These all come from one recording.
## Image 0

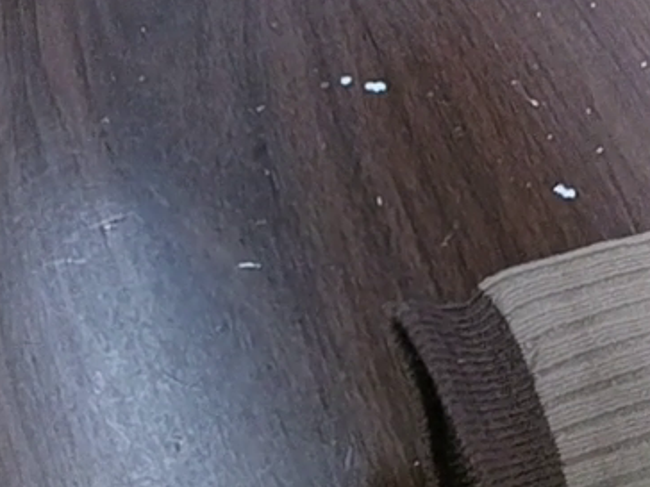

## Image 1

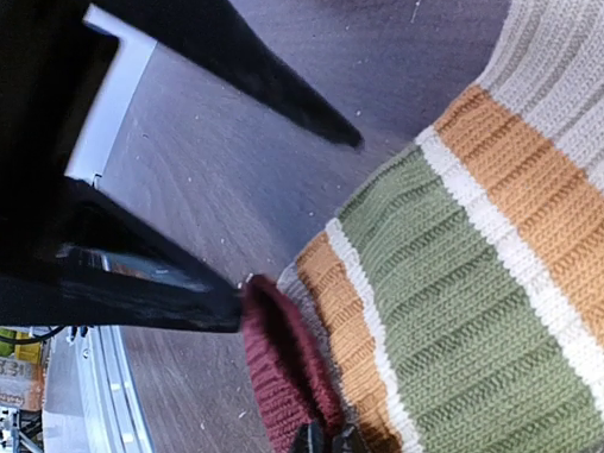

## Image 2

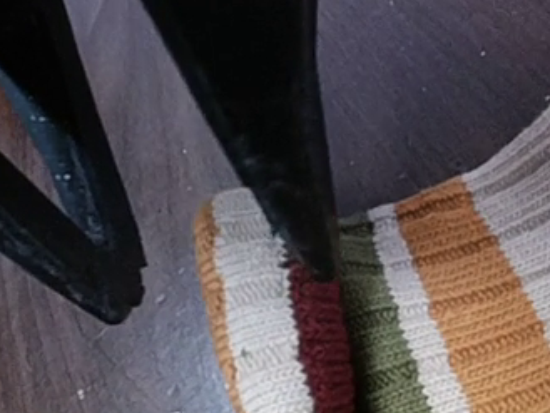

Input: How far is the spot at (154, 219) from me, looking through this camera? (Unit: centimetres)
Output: 15.9 centimetres.
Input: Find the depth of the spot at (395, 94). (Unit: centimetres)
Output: 13.8 centimetres.
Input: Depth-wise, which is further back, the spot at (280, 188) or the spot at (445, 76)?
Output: The spot at (445, 76).
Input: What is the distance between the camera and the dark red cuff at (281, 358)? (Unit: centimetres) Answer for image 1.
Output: 10.6 centimetres.
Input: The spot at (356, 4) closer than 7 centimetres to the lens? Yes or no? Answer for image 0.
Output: No.
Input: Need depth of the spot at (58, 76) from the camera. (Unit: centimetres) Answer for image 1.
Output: 7.8 centimetres.
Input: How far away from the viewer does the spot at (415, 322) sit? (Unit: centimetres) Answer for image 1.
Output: 8.3 centimetres.
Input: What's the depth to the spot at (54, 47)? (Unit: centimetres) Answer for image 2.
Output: 10.0 centimetres.
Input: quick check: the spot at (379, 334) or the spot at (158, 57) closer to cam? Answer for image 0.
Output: The spot at (379, 334).
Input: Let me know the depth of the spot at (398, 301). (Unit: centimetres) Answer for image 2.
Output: 10.4 centimetres.
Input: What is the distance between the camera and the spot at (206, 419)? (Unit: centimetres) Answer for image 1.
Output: 15.4 centimetres.
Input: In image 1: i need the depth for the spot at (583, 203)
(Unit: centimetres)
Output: 6.4 centimetres.
